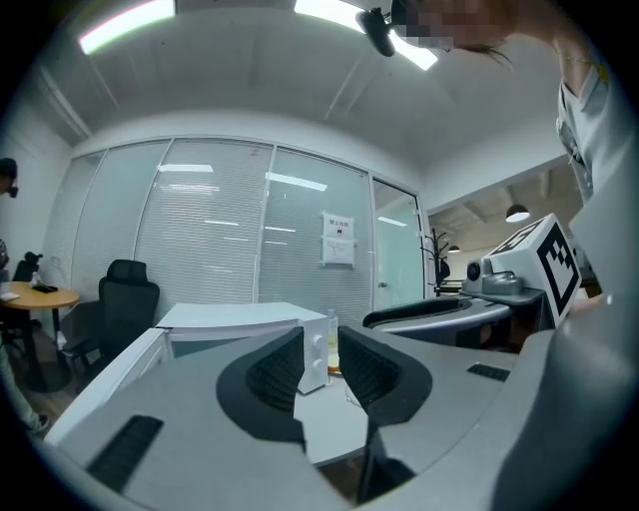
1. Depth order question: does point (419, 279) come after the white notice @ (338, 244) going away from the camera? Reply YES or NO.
YES.
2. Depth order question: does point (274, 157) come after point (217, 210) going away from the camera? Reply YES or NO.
YES.
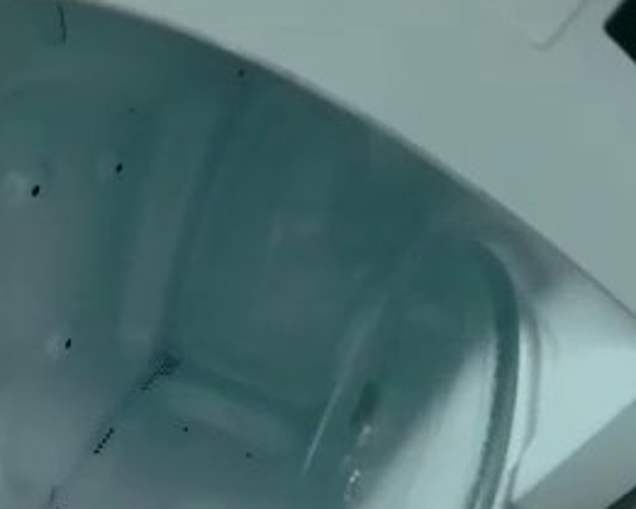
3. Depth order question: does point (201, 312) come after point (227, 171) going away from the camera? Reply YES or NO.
YES.
